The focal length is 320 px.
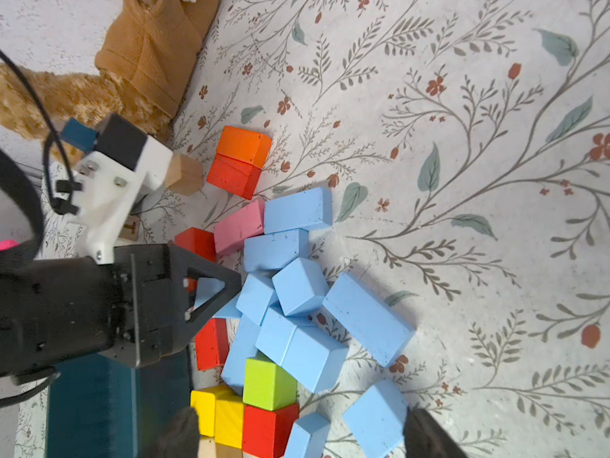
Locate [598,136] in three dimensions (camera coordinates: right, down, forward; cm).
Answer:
(16.1, -4.7, 18.0)

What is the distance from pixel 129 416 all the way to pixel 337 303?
291 millimetres

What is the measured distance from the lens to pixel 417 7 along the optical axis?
0.26 meters

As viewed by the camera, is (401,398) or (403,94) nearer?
(401,398)

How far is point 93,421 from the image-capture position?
0.34m

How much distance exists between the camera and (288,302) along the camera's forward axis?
0.23 metres

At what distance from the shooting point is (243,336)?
0.890 ft

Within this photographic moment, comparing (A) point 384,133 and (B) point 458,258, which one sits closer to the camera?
(B) point 458,258

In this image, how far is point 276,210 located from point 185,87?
0.836ft

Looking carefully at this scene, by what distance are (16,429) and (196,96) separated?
0.65m

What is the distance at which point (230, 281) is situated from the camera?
0.26 metres

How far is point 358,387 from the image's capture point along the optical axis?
0.730 ft

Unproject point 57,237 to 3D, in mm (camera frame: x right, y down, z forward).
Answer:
(-446, 15, 577)

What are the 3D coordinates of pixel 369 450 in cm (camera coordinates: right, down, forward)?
(3.8, 12.1, 18.3)

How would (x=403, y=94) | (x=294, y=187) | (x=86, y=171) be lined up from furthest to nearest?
1. (x=294, y=187)
2. (x=403, y=94)
3. (x=86, y=171)

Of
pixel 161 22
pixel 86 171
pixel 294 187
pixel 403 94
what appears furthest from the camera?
pixel 161 22

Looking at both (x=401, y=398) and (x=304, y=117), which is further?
(x=304, y=117)

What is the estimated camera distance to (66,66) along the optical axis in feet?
1.75

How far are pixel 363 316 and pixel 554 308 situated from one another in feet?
0.35

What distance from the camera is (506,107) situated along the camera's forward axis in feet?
0.69

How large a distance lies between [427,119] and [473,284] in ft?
0.37

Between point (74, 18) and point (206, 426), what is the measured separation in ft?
1.81

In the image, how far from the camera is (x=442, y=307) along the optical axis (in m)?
0.20
